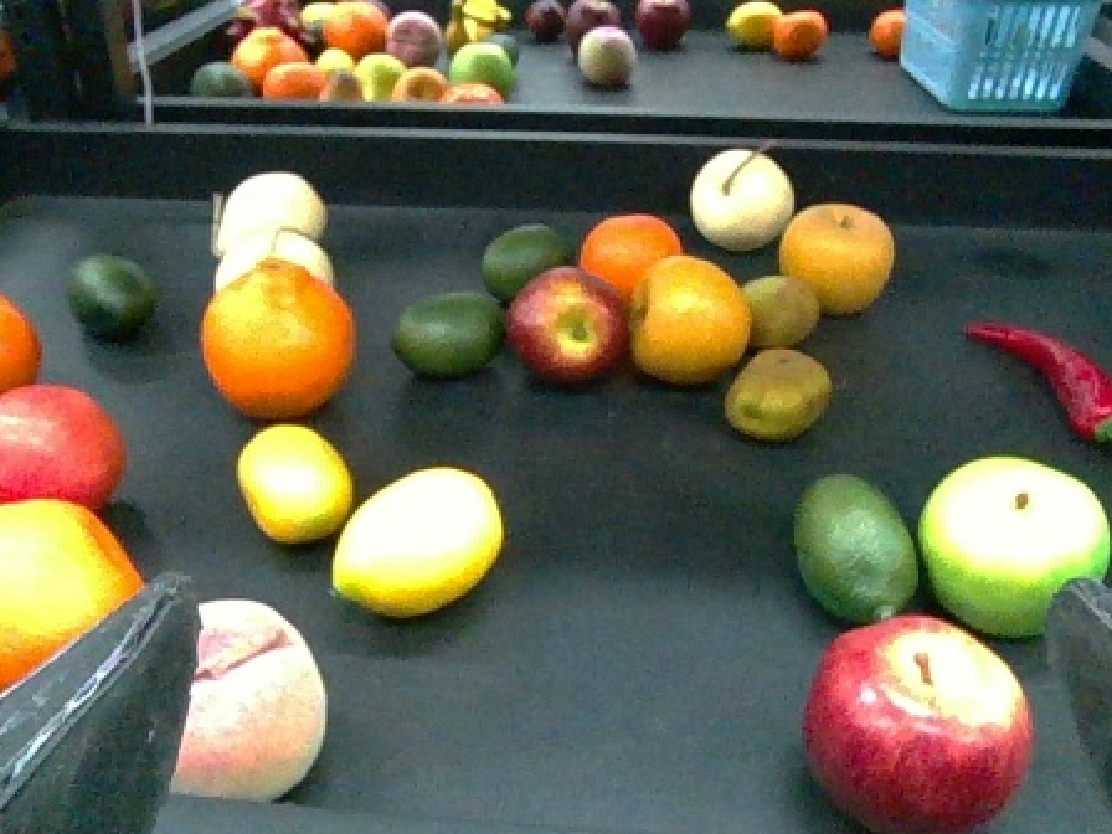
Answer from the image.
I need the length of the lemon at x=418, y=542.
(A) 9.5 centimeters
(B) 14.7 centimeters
A
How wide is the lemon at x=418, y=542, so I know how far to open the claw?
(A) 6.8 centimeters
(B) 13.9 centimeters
A
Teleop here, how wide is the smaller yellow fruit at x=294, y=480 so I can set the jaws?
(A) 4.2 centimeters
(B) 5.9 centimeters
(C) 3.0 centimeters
B
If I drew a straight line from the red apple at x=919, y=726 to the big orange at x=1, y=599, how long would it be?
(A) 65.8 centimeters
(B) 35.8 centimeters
B
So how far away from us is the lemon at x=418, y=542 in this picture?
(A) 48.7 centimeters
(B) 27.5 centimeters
A
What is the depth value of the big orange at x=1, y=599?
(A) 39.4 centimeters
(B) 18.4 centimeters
A
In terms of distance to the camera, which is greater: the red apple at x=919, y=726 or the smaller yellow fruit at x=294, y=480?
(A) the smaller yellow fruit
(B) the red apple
A
